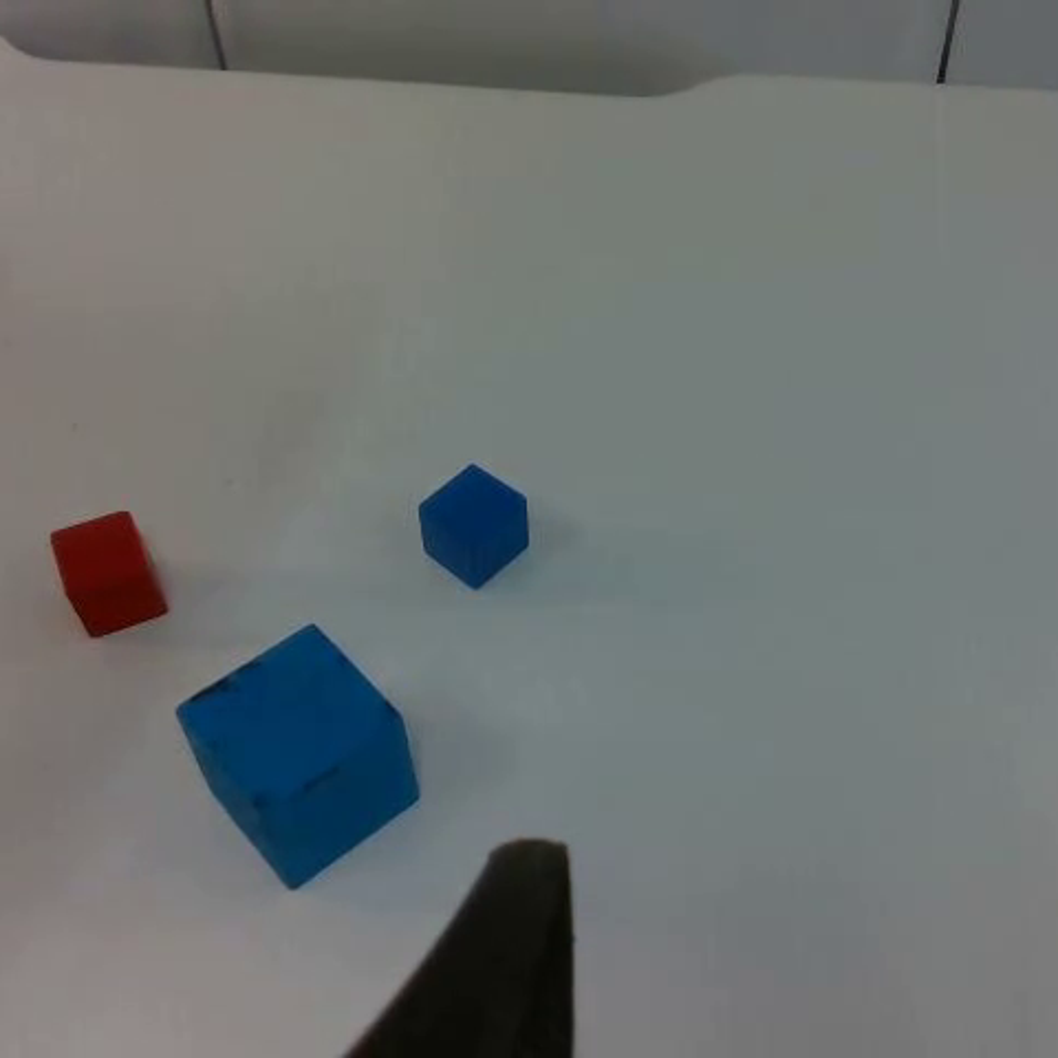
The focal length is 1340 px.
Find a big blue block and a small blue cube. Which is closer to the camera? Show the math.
Big blue block: at (296, 739), depth ≈ 39.7 cm
Small blue cube: at (472, 519), depth ≈ 48.3 cm
Depths: 39.7 < 48.3
Closer to the camera: big blue block
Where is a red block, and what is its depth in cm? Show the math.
Location: (100, 556)
Opposite edges: (89, 521), (126, 627)
Span in pixels = √((126 − 89)² + (627 − 521)²) = 112 px
True span ≈ 4.0 cm
Distance from the camera = focal length × true span / span in pixels = 1340 × 4.0 / 112 = 47.9 cm
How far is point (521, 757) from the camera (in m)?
0.450
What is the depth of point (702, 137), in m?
0.694
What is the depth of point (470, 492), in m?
0.489
